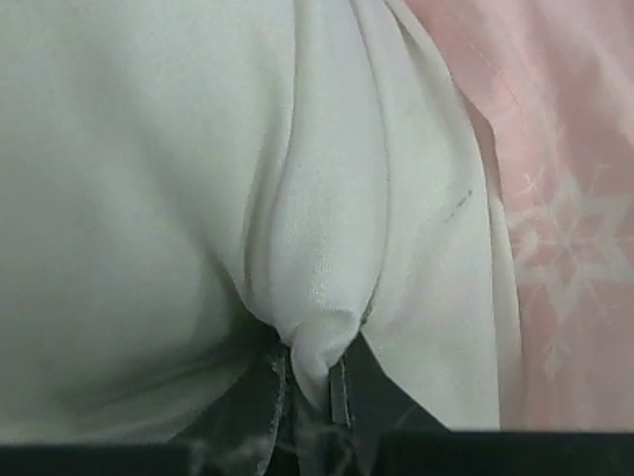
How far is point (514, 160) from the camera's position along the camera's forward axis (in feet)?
0.586

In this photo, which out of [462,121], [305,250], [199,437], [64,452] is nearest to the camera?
[64,452]

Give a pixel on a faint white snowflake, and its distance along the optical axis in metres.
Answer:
[592,235], 0.190 metres

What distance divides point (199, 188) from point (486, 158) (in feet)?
0.269

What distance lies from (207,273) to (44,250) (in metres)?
0.034

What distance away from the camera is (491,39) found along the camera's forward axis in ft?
0.574

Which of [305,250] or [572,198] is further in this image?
[572,198]

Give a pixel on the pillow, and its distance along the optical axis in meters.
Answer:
(56, 145), 0.134 meters

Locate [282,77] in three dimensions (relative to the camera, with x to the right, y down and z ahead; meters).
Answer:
(-0.007, -0.035, 0.142)

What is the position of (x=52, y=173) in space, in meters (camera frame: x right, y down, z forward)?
(-0.054, -0.013, 0.134)

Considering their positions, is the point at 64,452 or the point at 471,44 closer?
the point at 64,452

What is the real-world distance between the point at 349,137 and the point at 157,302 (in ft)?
0.182

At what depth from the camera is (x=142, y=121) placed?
13.6 cm

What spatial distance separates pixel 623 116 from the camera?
0.613 feet

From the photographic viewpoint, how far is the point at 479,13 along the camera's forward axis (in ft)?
0.573

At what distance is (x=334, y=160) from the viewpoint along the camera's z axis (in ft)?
0.460

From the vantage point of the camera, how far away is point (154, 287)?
0.453ft

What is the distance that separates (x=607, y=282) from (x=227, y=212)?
0.119m

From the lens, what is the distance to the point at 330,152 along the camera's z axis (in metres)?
0.140
